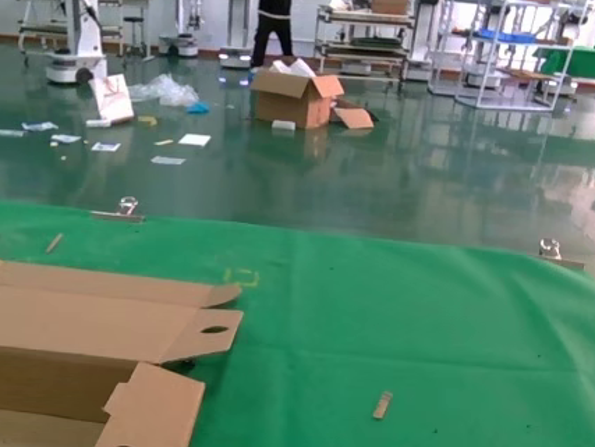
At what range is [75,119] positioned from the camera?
12.600 feet

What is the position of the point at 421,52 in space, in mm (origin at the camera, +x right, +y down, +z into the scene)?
(1234, -1716, 5590)

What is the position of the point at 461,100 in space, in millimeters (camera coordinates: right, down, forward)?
(1495, -1118, 5113)

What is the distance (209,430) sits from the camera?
1.322 ft

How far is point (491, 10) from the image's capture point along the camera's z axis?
16.515 feet

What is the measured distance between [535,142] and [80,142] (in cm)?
331.9

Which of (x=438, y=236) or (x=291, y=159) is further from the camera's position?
(x=291, y=159)

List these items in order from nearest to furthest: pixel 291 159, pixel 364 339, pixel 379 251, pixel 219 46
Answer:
pixel 364 339
pixel 379 251
pixel 291 159
pixel 219 46

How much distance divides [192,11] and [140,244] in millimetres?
5632

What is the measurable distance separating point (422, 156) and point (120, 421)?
142.44 inches

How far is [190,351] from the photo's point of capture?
1.361ft

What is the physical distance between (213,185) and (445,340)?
99.59 inches

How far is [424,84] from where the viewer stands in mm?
5773

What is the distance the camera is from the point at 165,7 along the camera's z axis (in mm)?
5809

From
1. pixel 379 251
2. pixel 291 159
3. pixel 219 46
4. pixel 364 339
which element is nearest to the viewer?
pixel 364 339

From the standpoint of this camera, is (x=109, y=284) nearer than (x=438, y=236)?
Yes

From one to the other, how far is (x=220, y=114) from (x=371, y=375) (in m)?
3.98

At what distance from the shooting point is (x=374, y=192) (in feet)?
10.16

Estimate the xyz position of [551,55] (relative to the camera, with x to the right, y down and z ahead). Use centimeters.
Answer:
(220.6, -147.0, 491.7)

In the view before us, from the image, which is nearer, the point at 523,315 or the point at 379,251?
the point at 523,315

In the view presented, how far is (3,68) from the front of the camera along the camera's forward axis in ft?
16.43

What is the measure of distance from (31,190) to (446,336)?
2630mm

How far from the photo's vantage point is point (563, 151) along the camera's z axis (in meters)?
4.14
